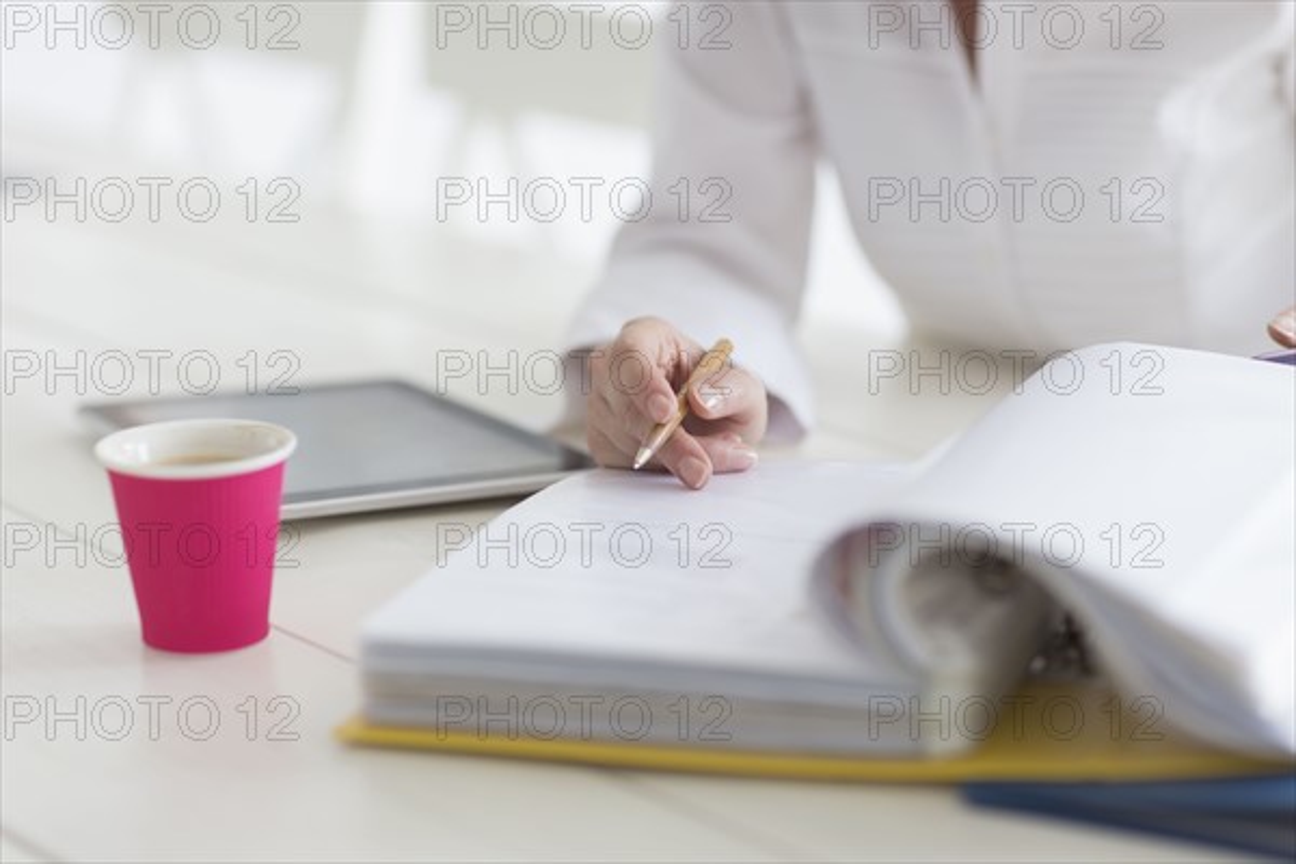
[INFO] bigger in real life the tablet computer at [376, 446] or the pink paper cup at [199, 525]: The tablet computer
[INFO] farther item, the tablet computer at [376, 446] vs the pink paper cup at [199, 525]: The tablet computer
